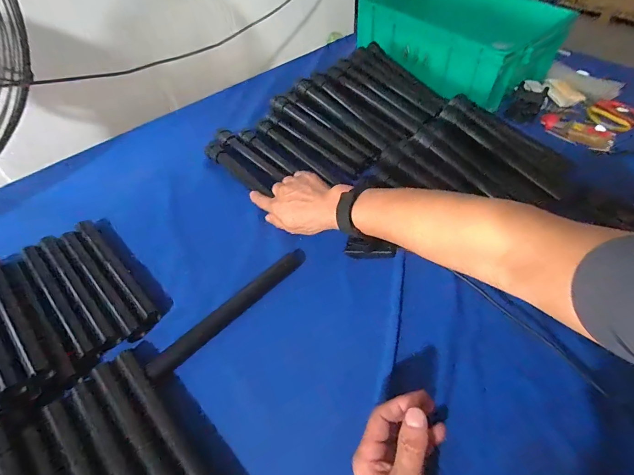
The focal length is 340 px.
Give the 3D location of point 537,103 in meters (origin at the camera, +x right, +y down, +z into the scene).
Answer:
(0.481, -0.291, 0.698)

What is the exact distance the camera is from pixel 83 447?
36.5cm

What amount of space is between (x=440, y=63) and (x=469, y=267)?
1.946 ft

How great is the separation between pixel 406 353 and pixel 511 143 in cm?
43.0

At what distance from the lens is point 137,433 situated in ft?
1.211

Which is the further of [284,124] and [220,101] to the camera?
[220,101]

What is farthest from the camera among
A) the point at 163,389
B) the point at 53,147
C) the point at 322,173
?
the point at 53,147

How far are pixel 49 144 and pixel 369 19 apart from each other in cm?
87.4

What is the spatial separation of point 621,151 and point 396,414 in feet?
2.311

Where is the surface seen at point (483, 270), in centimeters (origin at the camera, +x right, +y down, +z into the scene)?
(15.6, 3.0, 30.8)

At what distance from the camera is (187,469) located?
347 mm

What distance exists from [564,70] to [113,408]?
119.1 cm

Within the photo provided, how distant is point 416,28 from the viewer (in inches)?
28.41

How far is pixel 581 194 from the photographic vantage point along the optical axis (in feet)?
1.857

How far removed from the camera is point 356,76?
711 millimetres

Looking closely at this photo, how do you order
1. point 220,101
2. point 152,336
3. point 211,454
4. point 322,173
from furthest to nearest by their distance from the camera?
point 220,101, point 322,173, point 152,336, point 211,454

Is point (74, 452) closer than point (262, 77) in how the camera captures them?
Yes

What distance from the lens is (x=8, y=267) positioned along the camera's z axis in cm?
49.6

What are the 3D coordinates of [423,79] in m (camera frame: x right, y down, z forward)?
(0.256, -0.379, 0.778)

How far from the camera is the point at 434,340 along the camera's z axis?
43.1cm

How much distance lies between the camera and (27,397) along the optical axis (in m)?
0.385

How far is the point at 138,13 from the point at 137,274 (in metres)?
0.782

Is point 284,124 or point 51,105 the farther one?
point 51,105
